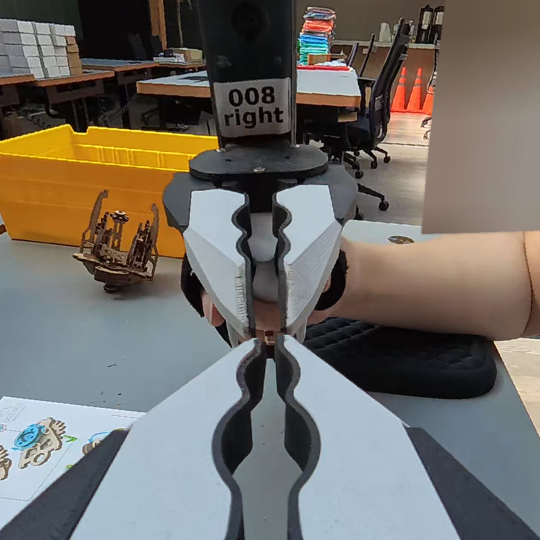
How far is the spot at column 322, row 458 from where the picture was taken? Reply in plain English.
Answer: The camera is 8.2 cm from the spot at column 322, row 458.
How far is the spot at column 283, row 461 from where the picture was taken? Reply in plain English.
Answer: The camera is 28.0 cm from the spot at column 283, row 461.
How far is the spot at column 212, row 192 from where the picture was taken? Reply in plain English.
Answer: The camera is 23.7 cm from the spot at column 212, row 192.
How far is the spot at column 277, row 464 from where the picture was taken? Reply in plain English.
Answer: The camera is 27.8 cm from the spot at column 277, row 464.
How far is the spot at column 230, row 402 from where the picture was taken? Reply in plain English.
Answer: The camera is 9.9 cm from the spot at column 230, row 402.
How far is the spot at column 14, row 408 from where the picture was taken? Reply in plain English.
Answer: The camera is 31.8 cm from the spot at column 14, row 408.
Give me the range from the camera to the spot at column 394, row 205. Reply in plain English.
Answer: About 366.3 cm.
